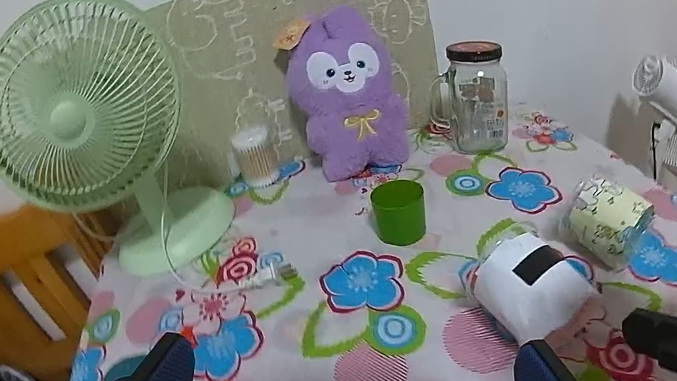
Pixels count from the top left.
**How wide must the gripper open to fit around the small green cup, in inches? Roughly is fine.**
2

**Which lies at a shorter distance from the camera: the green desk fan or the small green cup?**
green desk fan

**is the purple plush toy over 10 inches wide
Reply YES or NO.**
NO.

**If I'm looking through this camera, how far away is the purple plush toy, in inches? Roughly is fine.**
17

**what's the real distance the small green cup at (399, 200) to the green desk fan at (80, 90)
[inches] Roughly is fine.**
13

